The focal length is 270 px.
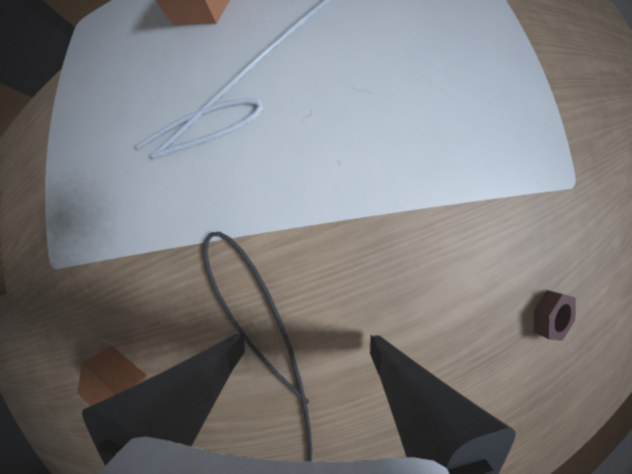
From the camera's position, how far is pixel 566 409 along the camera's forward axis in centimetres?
17.2

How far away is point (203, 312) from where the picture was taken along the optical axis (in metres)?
0.17

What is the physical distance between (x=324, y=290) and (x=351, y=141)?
97 millimetres

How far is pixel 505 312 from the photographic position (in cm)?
17.0

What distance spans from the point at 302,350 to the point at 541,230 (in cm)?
21.1

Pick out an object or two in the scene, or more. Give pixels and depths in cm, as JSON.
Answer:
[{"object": "nut", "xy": [548, 314], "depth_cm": 15.1}, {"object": "cube", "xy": [107, 375], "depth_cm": 14.0}]

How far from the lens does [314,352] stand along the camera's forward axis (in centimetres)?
17.0

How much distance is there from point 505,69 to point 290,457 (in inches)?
14.98

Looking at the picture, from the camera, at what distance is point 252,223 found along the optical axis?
16.7 cm

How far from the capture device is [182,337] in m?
0.17

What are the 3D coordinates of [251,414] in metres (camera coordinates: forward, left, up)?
(0.171, 0.049, -0.135)

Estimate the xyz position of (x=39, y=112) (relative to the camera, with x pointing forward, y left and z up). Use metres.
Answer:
(0.167, 0.317, 0.143)

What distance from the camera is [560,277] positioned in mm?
169

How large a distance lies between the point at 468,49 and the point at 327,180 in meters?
0.17

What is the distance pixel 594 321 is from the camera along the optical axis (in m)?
0.17
